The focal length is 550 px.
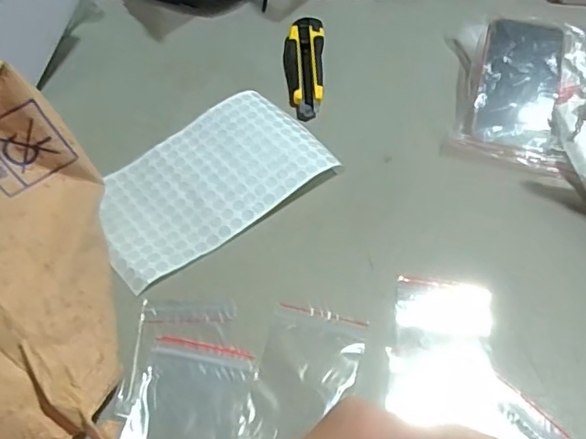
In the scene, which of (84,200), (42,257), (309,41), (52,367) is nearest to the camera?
(52,367)

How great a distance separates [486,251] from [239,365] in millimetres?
217

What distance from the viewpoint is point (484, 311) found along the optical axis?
40.9 cm

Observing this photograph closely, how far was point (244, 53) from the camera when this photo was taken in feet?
1.992

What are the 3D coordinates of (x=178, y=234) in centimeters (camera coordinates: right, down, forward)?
(-9.4, 1.2, 45.3)

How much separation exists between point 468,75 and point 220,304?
14.10 inches

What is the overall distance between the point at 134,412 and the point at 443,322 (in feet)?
0.729

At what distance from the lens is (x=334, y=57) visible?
59.6 cm

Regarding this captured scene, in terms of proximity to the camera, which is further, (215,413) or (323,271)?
(323,271)

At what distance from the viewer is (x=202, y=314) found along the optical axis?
1.338ft

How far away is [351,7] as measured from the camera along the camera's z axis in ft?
2.227

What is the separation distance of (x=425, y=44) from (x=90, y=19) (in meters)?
0.390

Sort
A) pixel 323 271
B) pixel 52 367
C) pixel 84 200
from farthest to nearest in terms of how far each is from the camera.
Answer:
1. pixel 323 271
2. pixel 84 200
3. pixel 52 367

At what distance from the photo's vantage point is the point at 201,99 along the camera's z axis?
0.571 meters

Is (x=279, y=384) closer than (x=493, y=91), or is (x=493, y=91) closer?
(x=279, y=384)

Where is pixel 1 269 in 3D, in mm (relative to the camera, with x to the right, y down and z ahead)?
(-180, 31, 341)

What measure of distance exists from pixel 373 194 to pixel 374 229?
0.039 m

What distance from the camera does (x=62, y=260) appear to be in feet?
1.162

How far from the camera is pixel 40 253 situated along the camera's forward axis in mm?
357

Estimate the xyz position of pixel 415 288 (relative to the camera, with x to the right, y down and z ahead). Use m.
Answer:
(0.093, 0.053, 0.424)

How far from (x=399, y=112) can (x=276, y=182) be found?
0.165 metres

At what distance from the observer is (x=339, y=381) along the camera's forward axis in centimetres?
37.5
